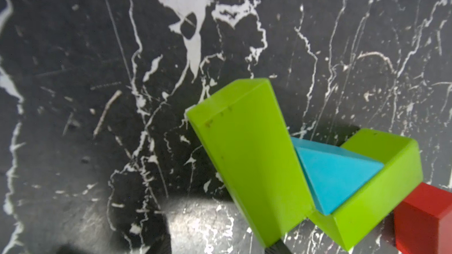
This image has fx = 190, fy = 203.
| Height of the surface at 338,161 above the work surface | 1.0 inches |
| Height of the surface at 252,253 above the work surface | 0.0 inches |
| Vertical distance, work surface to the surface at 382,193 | 1.2 inches |
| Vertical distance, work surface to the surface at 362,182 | 1.1 inches |
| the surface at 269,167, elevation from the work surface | 1.1 inches |
